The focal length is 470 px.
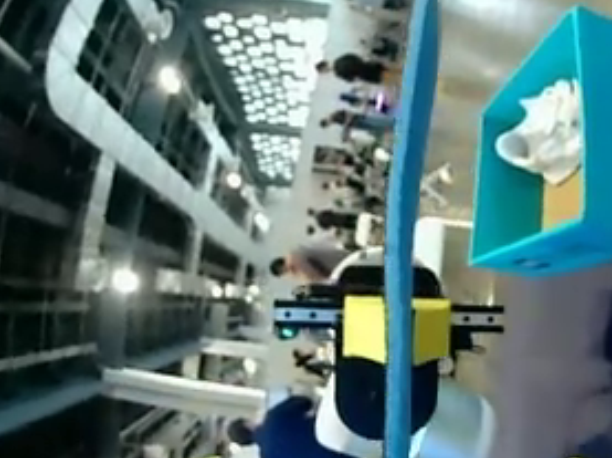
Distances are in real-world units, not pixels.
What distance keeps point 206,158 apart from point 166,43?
2.202 meters

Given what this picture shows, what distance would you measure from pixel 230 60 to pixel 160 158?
6.788 ft

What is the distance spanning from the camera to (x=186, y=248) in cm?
822.1

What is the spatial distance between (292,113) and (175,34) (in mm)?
2590

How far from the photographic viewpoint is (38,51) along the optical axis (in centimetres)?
472.8

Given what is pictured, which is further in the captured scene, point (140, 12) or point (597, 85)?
point (140, 12)

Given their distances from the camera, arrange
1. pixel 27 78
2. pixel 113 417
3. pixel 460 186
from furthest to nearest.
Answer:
pixel 113 417 > pixel 27 78 > pixel 460 186

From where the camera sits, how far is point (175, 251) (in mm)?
8208

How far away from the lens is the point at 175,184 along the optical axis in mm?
7831

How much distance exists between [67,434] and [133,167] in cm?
406.9

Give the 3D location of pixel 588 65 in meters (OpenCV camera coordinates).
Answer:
(0.315, -0.205, 0.448)

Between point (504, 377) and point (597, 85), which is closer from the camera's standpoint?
point (597, 85)

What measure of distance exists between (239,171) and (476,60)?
495.8cm

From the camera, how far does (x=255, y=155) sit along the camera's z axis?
8.126m

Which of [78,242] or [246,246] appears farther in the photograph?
[246,246]

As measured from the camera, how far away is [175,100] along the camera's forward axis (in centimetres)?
783.9

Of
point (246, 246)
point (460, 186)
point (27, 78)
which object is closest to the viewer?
point (460, 186)

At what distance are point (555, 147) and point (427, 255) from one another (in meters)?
1.409

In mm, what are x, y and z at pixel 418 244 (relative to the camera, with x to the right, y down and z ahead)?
(500, 66, 2031)

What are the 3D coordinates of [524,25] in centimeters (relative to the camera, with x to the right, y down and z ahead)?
(150.4, -156.0, 292.4)

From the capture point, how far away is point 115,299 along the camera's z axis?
275.25 inches

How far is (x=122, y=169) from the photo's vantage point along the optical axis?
6.796 meters

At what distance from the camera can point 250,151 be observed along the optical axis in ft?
26.715
